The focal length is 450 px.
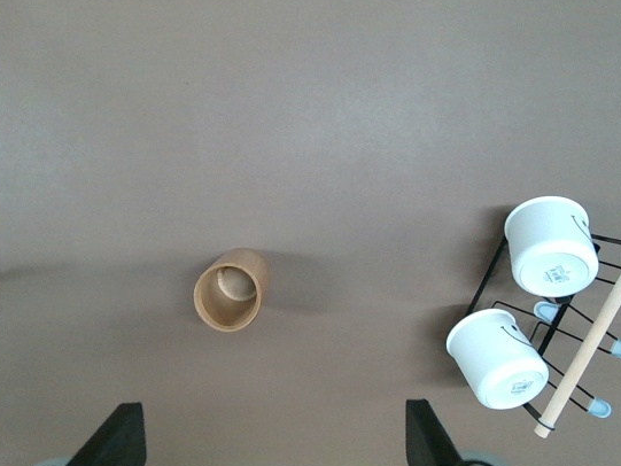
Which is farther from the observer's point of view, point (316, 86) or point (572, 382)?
point (316, 86)

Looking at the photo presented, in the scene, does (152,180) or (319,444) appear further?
(319,444)

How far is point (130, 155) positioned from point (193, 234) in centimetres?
13.9

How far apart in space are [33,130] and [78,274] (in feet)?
0.688

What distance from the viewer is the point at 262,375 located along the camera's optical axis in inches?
26.04

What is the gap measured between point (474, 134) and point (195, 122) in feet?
1.263

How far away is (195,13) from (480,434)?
2.423ft

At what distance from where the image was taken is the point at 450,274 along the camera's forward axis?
0.644 m

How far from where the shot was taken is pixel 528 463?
2.251 feet

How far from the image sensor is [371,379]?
0.664 meters

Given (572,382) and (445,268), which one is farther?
(445,268)

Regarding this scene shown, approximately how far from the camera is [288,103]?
2.000 ft

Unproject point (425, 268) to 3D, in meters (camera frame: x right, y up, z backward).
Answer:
(0.166, -0.051, -0.643)

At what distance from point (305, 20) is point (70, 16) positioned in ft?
1.025

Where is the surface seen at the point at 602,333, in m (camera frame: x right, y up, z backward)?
(0.316, -0.109, -0.476)

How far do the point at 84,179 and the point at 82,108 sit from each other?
0.317ft

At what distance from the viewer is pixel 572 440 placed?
68.1 cm

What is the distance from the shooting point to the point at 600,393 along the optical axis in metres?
0.670

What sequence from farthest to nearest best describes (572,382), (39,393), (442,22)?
1. (39,393)
2. (442,22)
3. (572,382)

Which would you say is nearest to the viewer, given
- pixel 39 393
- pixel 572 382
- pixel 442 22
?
pixel 572 382

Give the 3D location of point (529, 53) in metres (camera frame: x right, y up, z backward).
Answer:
(0.296, 0.243, -0.605)

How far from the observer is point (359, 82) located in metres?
0.607

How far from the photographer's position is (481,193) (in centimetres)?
62.9
